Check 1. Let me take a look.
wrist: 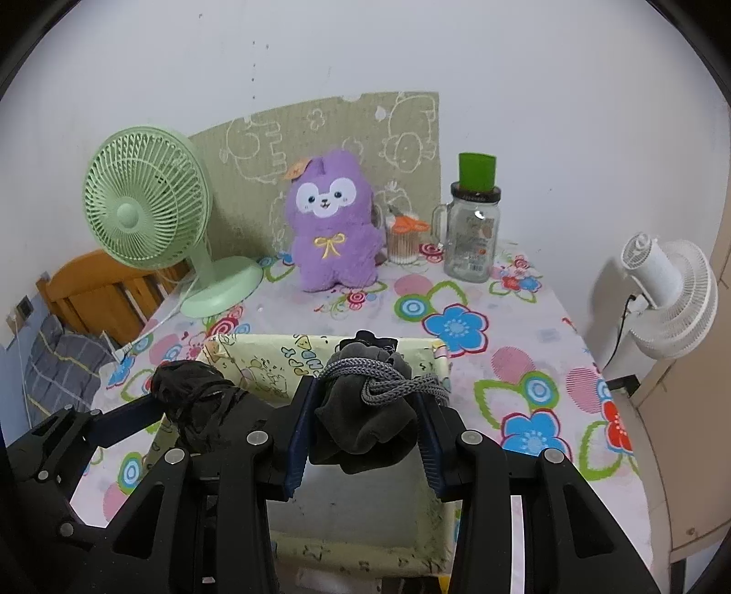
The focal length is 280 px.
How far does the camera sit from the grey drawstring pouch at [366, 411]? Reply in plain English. Depth: 3.9 inches.
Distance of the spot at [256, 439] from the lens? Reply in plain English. It's roughly 2.9 inches from the lens.
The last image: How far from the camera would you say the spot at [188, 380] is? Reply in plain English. The depth is 5.2 inches.
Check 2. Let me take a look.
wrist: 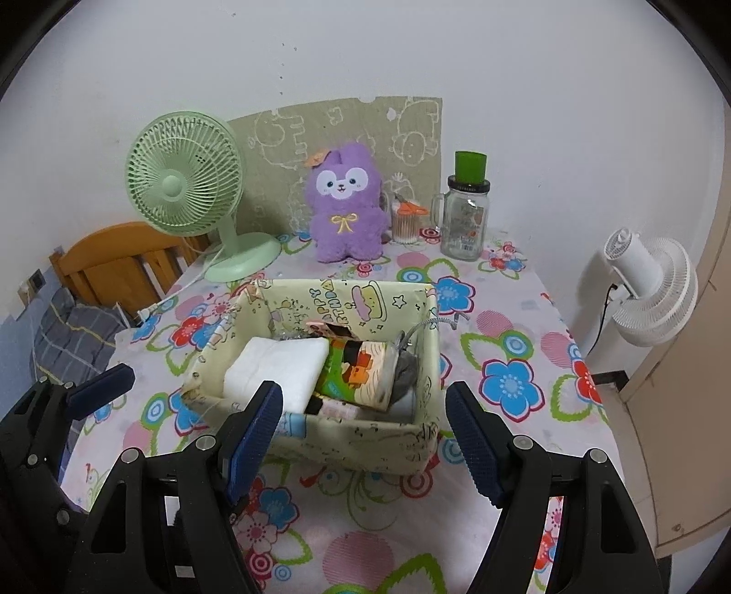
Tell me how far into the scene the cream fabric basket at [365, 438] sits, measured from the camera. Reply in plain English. Estimated at 6.3 inches.
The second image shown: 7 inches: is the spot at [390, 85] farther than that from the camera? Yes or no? Yes.
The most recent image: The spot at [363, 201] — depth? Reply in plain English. About 17.6 inches.
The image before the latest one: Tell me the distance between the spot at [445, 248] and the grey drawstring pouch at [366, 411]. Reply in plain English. About 14.0 inches, straight-line.
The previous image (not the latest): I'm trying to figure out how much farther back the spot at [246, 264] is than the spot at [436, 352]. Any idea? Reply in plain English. The spot at [246, 264] is 11.6 inches farther back.
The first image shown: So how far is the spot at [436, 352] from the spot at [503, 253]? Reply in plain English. Looks like 14.2 inches.
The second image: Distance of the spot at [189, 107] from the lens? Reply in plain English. I'd say 15.7 inches.
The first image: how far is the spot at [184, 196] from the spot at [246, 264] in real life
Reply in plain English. 8.7 inches
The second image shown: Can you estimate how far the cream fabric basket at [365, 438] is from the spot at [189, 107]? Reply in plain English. I'd say 27.0 inches.
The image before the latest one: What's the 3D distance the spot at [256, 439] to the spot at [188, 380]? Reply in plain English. I get 3.5 inches.
